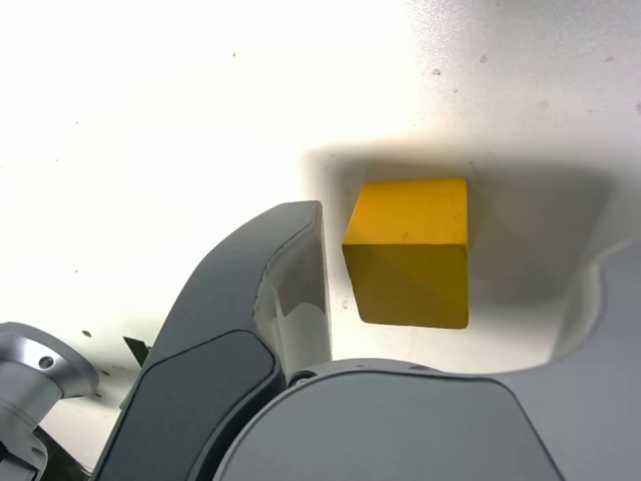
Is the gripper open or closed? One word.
Open
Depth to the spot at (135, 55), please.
15.4 centimetres
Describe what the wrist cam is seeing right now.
A yellow block sits on a white, lightly speckled surface, between the grey fingers of the gripper. At the lower left there's a grey and silver rounded mechanical part, with a small dark green piece next to it. The lighting is bright and washes out much of the left side.
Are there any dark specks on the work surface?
Yes, a few small dark specks are scattered across it.
